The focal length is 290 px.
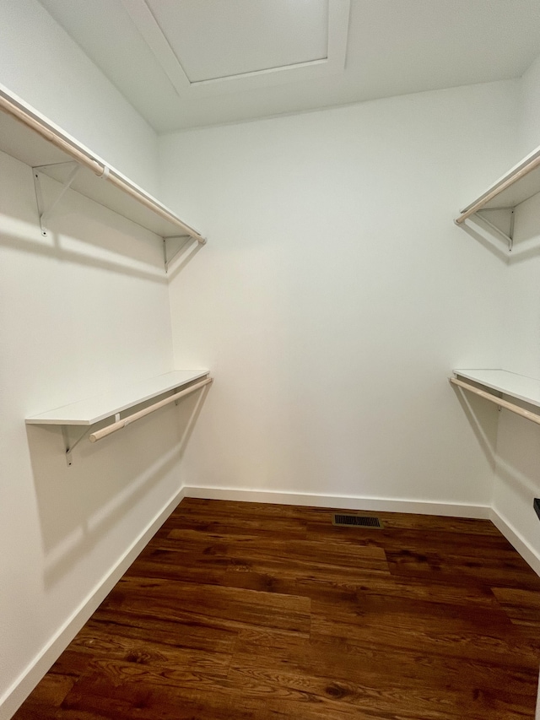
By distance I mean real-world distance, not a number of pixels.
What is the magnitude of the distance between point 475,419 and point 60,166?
2.47 meters

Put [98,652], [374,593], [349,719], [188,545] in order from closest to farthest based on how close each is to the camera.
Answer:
[349,719] → [98,652] → [374,593] → [188,545]

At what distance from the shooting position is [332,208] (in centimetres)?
184

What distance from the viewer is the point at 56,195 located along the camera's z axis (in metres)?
1.19

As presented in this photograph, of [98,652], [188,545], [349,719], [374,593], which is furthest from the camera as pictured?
[188,545]

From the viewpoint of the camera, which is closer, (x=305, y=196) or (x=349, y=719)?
(x=349, y=719)

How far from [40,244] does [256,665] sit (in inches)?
72.1

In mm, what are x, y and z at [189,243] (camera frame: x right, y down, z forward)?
(-557, -805, 2014)

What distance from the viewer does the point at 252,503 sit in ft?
7.07

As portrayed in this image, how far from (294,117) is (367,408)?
1.91 meters

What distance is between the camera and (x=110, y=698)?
104 cm

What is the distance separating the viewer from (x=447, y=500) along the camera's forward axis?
76.7 inches

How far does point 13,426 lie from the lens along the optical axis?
102cm

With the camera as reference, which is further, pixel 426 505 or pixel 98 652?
pixel 426 505

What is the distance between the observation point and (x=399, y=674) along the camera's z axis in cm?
108

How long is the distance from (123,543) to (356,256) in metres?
2.15

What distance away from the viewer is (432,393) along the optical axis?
187 centimetres

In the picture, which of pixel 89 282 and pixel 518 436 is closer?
pixel 89 282

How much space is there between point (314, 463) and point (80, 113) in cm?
233

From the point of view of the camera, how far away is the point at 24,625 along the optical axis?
3.44 ft

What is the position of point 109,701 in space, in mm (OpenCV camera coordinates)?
(-569, 1207, 1031)

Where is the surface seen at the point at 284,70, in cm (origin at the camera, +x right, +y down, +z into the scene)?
(8, -149, 150)

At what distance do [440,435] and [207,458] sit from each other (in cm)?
163
